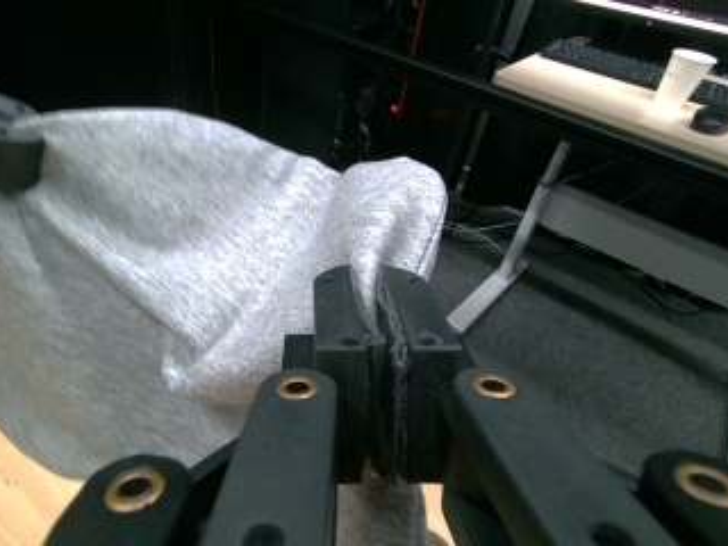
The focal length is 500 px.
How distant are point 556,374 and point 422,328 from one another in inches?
58.18

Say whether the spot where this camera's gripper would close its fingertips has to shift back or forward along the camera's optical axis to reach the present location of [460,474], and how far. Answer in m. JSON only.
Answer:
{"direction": "back", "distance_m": 0.039}

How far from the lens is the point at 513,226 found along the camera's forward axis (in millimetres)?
1960

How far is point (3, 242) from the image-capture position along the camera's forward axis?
0.17 metres

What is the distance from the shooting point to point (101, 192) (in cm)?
17.3

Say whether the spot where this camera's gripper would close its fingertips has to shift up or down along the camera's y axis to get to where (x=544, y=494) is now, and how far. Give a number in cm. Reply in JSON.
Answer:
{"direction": "down", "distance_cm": 1.8}

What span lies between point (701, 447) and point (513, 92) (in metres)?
1.06

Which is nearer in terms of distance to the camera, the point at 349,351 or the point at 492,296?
the point at 349,351

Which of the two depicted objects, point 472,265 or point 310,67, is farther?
point 472,265

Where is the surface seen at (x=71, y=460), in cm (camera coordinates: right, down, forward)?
(-12.2, 7.9, 19.7)

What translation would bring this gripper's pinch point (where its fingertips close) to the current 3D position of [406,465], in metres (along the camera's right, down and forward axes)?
(0.007, 0.026, -0.029)

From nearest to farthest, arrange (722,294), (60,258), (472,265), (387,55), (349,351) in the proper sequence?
(349,351) → (60,258) → (387,55) → (722,294) → (472,265)

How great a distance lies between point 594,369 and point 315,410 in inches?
62.61

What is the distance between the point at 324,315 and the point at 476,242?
185.2 cm

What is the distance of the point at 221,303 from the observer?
0.17 meters

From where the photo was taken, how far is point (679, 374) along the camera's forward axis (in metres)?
1.53

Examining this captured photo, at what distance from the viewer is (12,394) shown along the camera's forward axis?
195mm

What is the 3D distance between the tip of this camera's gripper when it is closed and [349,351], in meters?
0.04

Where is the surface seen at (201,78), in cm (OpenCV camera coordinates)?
(-47.5, -56.8, 140.6)

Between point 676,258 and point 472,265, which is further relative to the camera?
point 472,265

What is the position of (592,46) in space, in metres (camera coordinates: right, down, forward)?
(0.551, -0.548, 1.238)

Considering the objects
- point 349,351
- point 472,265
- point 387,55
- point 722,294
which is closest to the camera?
point 349,351

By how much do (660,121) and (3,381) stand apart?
1.07 m

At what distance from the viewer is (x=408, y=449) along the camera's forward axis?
0.08 m

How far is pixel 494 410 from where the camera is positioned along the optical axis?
0.217 ft

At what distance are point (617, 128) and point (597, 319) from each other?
92.9cm

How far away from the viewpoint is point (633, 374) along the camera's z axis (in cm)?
149.5
